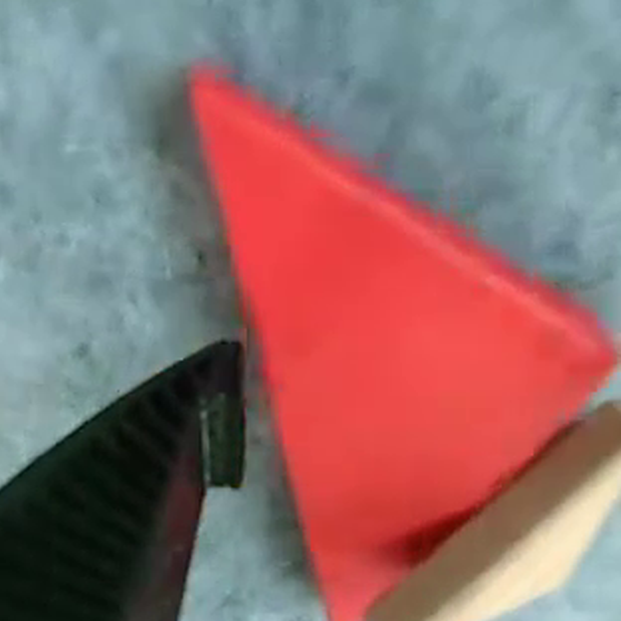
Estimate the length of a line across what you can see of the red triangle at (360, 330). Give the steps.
True size ≈ 3.9 cm
Endpoints: (263, 356), (542, 283)
Size in the image = √((542 - 263)² + (356 - 283)²) = 288 px
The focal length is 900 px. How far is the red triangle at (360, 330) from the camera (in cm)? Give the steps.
Depth = focal length · true size / size in the image = 900 · 3.9 / 288 = 12.2 cm
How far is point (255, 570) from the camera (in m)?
0.146
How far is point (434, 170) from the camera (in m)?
0.118
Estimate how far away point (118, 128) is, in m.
0.117
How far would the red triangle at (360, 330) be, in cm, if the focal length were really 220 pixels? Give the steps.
Depth = focal length · true size / size in the image = 220 · 3.9 / 288 = 3.0 cm
